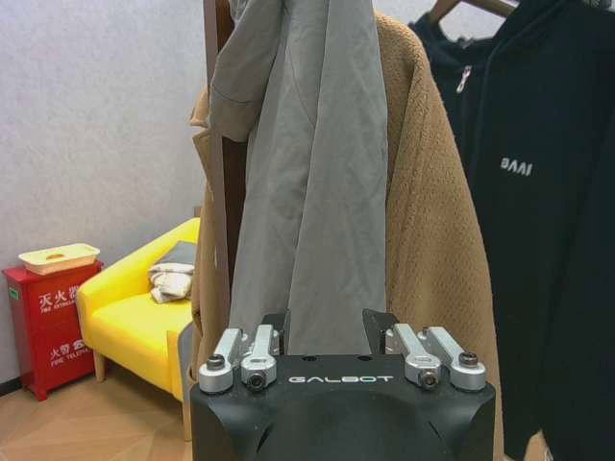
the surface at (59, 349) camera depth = 69 in
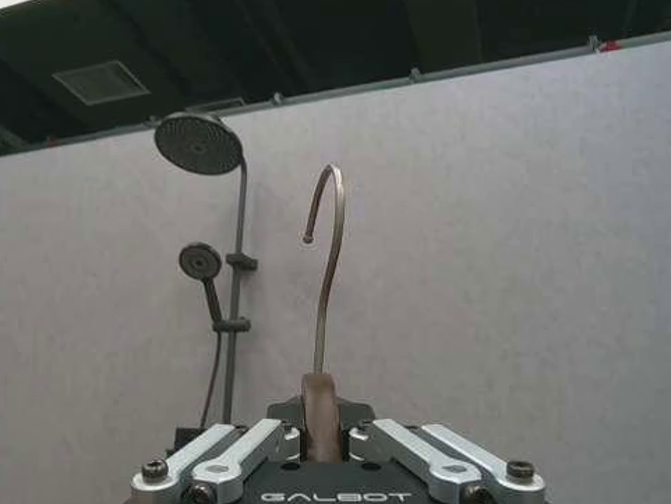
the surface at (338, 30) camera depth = 166 in
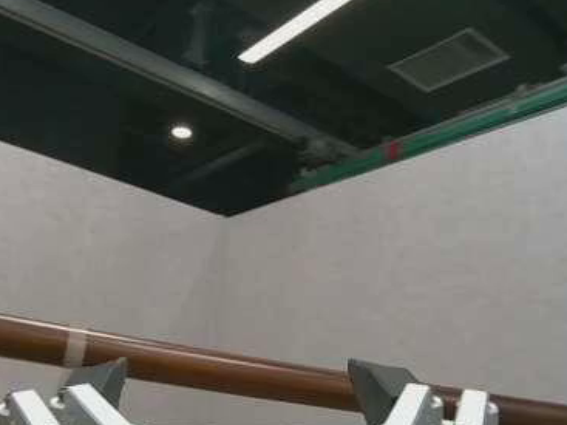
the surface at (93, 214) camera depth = 90 in
